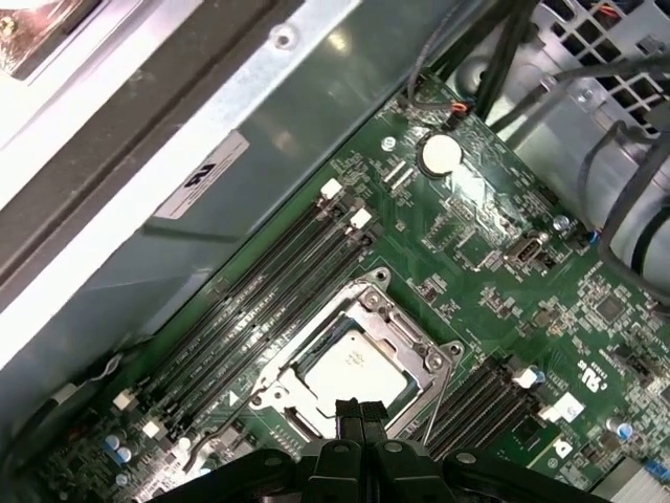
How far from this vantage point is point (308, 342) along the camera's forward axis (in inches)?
8.54

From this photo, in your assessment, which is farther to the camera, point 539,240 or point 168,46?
point 539,240

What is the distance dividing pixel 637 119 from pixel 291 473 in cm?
24.9

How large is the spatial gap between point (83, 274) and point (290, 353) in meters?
0.155

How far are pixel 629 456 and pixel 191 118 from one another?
0.889 feet

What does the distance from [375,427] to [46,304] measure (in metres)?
0.096

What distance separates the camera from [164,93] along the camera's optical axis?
69 millimetres

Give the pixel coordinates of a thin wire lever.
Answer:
[432,419]

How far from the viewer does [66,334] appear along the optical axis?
128mm

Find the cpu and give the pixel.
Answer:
(350, 371)

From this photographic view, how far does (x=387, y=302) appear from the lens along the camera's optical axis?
8.44 inches

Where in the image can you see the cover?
[423,352]

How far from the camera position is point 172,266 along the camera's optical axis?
0.504ft

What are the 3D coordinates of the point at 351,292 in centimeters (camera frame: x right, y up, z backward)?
(0.8, -1.9, -21.7)

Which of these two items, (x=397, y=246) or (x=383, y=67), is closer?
(x=383, y=67)

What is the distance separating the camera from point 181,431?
0.693 ft

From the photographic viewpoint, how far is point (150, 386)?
215mm

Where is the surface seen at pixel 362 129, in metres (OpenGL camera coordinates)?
(0.015, 0.067, -0.218)

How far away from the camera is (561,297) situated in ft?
0.722

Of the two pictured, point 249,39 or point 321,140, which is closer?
point 249,39
